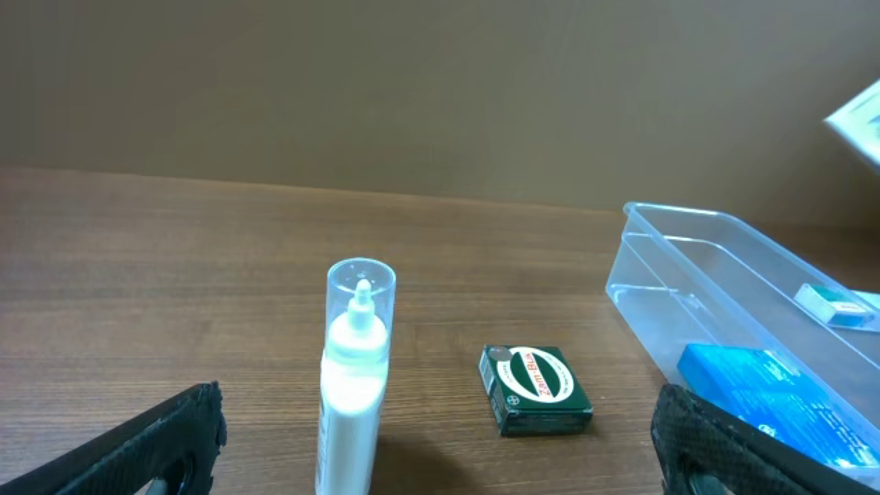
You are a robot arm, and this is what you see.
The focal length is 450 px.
### How far does the camera sit from the green box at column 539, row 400?
a: 17.0 centimeters
b: 30.1 centimeters
c: 53.4 centimeters
d: 94.8 centimeters
b

### Would the tool's pointing direction hit within 3 centimeters of the bottle?
a: Yes
b: No
b

### tool tip to the container at column 707, row 281, distance please
a: 16.7 centimeters
b: 30.7 centimeters
b

### With respect to the gripper, is the green box located on the left or on the right?
a: left
b: right
b

